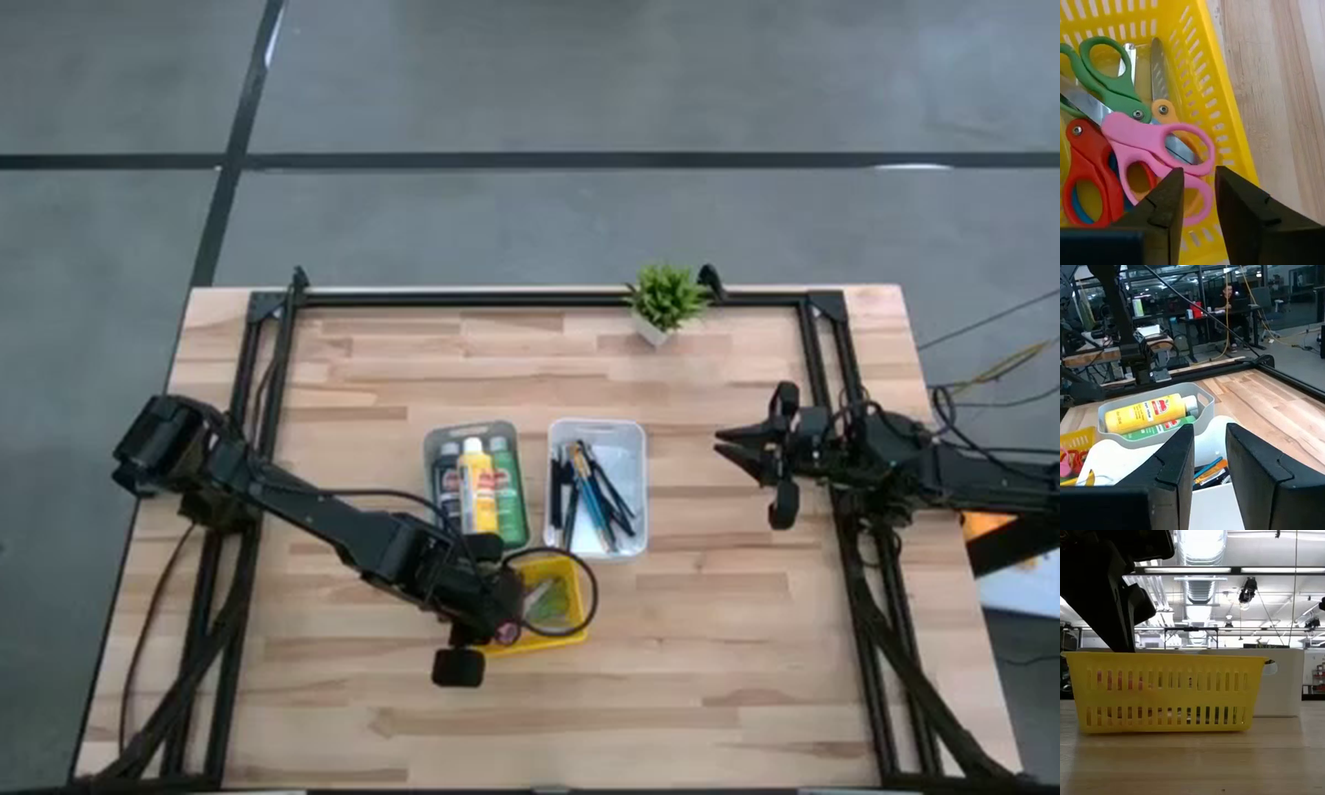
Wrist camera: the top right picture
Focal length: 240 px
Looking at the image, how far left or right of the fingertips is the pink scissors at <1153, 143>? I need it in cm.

left: 2.4

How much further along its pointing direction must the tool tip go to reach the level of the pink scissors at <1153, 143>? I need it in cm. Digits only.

2.8

